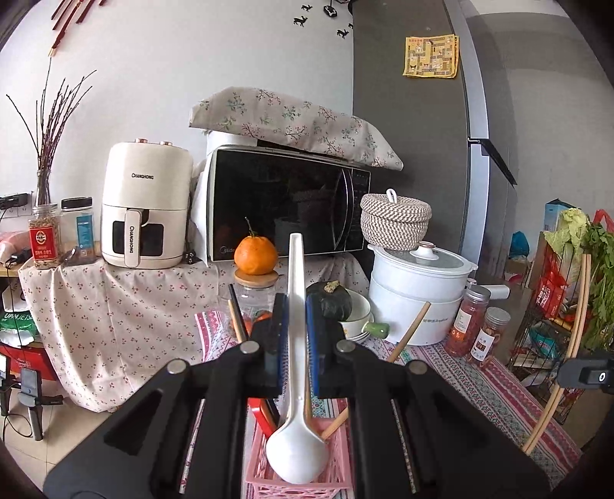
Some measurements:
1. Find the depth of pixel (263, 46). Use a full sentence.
From the viewpoint of this photo, pixel (263, 46) is 27.5 inches away.
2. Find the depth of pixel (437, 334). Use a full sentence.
From the viewpoint of this photo, pixel (437, 334) is 15.4 inches away.
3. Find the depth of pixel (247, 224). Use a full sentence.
From the viewpoint of this photo, pixel (247, 224) is 20.1 inches away.
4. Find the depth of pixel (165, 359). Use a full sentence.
From the viewpoint of this photo, pixel (165, 359) is 19.4 inches away.
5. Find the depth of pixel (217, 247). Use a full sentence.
From the viewpoint of this photo, pixel (217, 247) is 19.0 inches away.
